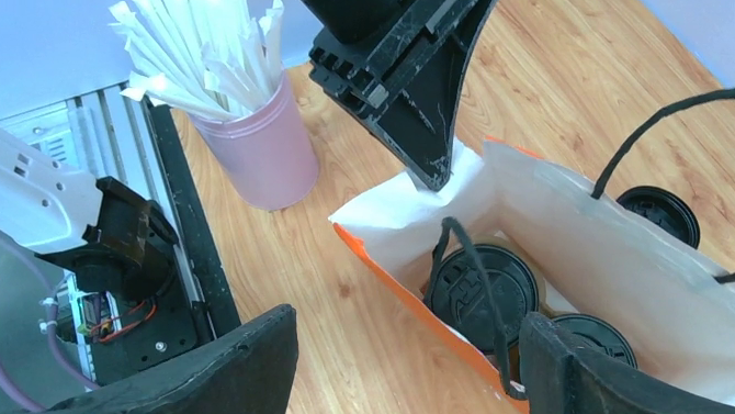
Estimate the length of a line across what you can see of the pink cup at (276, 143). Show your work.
Actual size ≈ 9.5 cm
Endpoints: (224, 167), (306, 131)
Apparent size = sqrt((306 - 224)^2 + (167 - 131)^2) = 90 px
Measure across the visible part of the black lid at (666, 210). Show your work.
Actual size ≈ 8.1 cm
Endpoints: (629, 189), (699, 230)
Apparent size = sqrt((699 - 629)^2 + (230 - 189)^2) = 81 px
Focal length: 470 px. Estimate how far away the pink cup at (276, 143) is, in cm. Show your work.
Depth = focal length * actual size / apparent size = 470 * 9.5 / 90 = 49.6 cm
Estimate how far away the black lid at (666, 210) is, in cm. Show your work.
Depth = focal length * actual size / apparent size = 470 * 8.1 / 81 = 47.0 cm
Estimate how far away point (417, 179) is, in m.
0.290
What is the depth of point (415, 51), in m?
0.221
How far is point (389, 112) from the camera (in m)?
0.242
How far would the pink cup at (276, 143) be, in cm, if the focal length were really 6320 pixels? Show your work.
Depth = focal length * actual size / apparent size = 6320 * 9.5 / 90 = 667.1 cm
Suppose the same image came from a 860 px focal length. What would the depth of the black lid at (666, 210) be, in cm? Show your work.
Depth = focal length * actual size / apparent size = 860 * 8.1 / 81 = 86.0 cm
